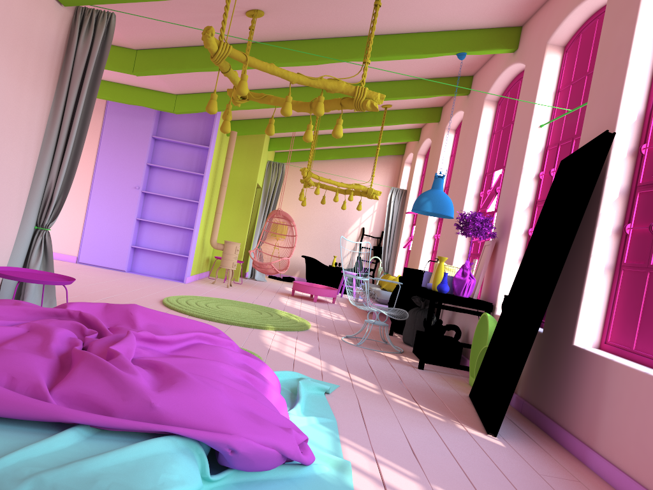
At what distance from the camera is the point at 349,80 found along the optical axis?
339 inches

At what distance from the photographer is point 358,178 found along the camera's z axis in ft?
49.5

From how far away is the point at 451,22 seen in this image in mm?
6549

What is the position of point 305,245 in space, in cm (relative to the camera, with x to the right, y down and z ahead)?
(-57, -17, 1506)

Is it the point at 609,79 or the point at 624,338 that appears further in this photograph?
the point at 609,79

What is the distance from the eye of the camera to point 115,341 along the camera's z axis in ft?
9.05

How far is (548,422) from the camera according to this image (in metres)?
4.24

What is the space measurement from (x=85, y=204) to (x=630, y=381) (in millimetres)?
8605

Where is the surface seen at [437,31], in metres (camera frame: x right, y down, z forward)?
(1.34, -2.64, 6.80)

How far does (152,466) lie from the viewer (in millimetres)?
1955

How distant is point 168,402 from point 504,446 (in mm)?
2441

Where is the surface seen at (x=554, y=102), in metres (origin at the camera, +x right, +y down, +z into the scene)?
(2.38, -1.56, 5.91)

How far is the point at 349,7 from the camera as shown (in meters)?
5.93

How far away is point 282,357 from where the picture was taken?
5165mm

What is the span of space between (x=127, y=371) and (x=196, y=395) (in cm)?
29

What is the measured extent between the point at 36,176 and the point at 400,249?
356 inches

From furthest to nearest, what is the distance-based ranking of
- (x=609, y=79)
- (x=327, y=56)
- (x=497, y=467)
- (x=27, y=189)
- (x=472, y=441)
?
(x=327, y=56) > (x=27, y=189) > (x=609, y=79) > (x=472, y=441) > (x=497, y=467)

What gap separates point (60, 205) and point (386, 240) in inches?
358

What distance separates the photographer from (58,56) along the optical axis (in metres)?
4.92

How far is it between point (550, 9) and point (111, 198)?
7.11 meters

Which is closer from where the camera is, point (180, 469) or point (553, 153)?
point (180, 469)

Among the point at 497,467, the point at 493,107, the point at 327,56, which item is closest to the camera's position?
the point at 497,467

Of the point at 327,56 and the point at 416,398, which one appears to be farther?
the point at 327,56
